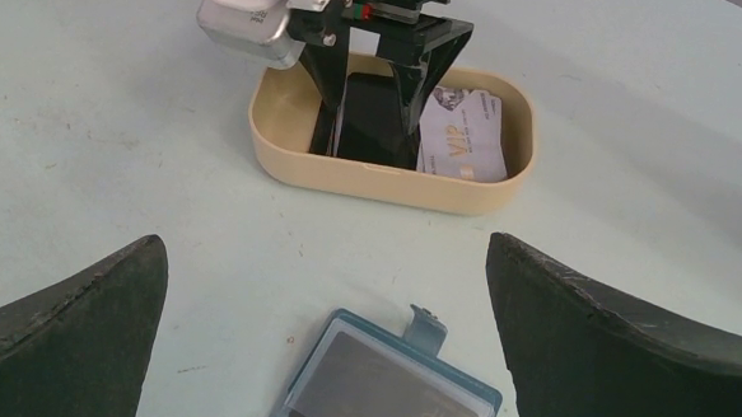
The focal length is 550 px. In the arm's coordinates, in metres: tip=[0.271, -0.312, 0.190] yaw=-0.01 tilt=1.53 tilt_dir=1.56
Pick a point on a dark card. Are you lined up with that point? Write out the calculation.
Dark card: at (372, 411)
Going straight down, the gripper lands at: (319, 411)
Gap right in the picture ≈ 0.028 m
Gap up in the picture ≈ -0.001 m
Picture right, in the arm's axes = (cos(yaw), sin(yaw)) = (cos(-0.01), sin(-0.01)) = (1.000, -0.010)
Picture up, in the arm's axes = (-sin(yaw), cos(yaw)) = (0.010, 1.000)
Move = gap right × picture right + gap up × picture up = 0.028 × (1.000, -0.010) + (-0.001) × (0.010, 1.000) = (0.028, -0.001) m
New position = tip + move = (0.271, -0.312) + (0.028, -0.001) = (0.299, -0.313) m
Length of the move = √(0.028² + (-0.001)²) = 0.028 m
Lined up (within 0.02 m)? 0.028 ≥ 0.02, so no
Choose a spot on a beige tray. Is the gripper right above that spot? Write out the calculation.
Beige tray: at (287, 102)
Going straight down, the gripper lands at: (319, 411)
Gap right in the picture ≈ -0.027 m
Gap up in the picture ≈ 0.224 m
Picture right, in the arm's axes = (cos(yaw), sin(yaw)) = (cos(-0.01), sin(-0.01)) = (1.000, -0.010)
Picture up, in the arm's axes = (-sin(yaw), cos(yaw)) = (0.010, 1.000)
Move = gap right × picture right + gap up × picture up = -0.027 × (1.000, -0.010) + 0.224 × (0.010, 1.000) = (-0.025, 0.224) m
New position = tip + move = (0.271, -0.312) + (-0.025, 0.224) = (0.246, -0.088) m
Length of the move = √((-0.025)² + 0.224²) = 0.225 m
Lined up (within 0.02 m)? 0.225 ≥ 0.02, so no
